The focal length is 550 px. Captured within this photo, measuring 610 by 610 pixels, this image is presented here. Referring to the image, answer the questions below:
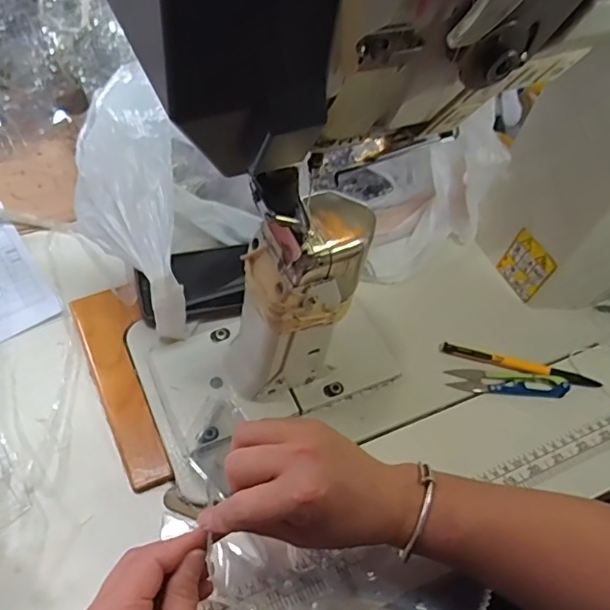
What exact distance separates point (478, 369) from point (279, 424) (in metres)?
0.238

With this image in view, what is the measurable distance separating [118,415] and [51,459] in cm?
6.2

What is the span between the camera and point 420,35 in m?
0.216

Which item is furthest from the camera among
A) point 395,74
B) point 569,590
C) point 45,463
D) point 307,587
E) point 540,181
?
point 540,181

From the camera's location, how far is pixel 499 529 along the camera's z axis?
0.321 metres

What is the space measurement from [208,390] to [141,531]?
120 mm

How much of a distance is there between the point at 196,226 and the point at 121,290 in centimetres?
9.3

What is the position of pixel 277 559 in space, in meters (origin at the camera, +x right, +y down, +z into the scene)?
(-0.019, 0.178, 0.374)

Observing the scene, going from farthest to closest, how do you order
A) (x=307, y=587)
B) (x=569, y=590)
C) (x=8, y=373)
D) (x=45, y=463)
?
1. (x=8, y=373)
2. (x=45, y=463)
3. (x=307, y=587)
4. (x=569, y=590)

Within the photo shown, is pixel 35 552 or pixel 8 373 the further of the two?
pixel 8 373

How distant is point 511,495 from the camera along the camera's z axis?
34.1 centimetres

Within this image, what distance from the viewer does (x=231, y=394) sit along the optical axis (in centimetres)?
44.8

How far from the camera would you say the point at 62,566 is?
14.26 inches

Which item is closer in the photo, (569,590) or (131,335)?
(569,590)

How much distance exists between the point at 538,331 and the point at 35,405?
1.552 feet

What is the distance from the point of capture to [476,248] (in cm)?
58.9

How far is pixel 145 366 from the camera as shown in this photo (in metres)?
0.462

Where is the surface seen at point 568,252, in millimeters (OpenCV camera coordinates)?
(248, -48, 547)

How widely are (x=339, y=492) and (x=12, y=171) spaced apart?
602mm

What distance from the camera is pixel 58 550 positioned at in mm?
369

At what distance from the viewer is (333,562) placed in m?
0.380

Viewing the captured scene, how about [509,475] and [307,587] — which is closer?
[307,587]

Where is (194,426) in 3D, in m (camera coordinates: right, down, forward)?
(-0.089, 0.097, 0.428)
